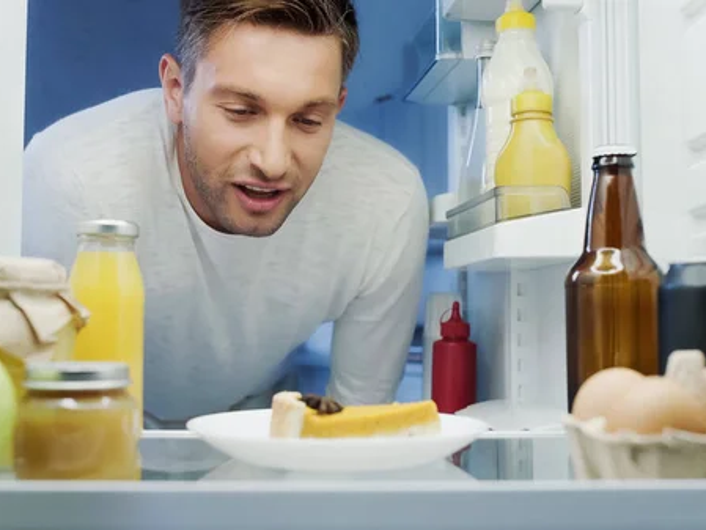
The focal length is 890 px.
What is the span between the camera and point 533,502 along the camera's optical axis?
1.39ft

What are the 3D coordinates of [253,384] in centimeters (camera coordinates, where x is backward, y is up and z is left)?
(-187, -25, 21)

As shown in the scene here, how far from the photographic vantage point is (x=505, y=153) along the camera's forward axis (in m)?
1.14

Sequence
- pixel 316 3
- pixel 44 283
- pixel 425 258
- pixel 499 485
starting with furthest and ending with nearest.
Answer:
pixel 425 258
pixel 316 3
pixel 44 283
pixel 499 485

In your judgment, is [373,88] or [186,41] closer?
[186,41]

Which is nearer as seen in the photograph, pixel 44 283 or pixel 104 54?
pixel 44 283

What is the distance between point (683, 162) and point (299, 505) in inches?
27.0

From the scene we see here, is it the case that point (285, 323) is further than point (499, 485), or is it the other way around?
point (285, 323)

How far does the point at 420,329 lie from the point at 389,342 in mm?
327

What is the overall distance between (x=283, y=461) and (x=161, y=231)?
3.45 feet

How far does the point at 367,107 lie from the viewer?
6.67ft

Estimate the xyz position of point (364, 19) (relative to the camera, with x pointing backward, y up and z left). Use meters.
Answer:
(-2.02, 0.56, -0.03)

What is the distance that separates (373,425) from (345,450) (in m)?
0.08

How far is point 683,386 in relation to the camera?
54cm

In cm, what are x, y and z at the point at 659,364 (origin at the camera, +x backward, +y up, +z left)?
(-76, -8, -26)

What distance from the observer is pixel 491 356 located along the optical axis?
1.55 m

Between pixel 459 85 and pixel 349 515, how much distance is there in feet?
4.58

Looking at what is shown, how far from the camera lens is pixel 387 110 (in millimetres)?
2032

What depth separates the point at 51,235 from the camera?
154 cm

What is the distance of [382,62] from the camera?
2026 mm

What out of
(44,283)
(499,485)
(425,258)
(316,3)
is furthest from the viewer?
(425,258)

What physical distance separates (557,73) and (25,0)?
71 cm

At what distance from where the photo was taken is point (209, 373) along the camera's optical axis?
178cm
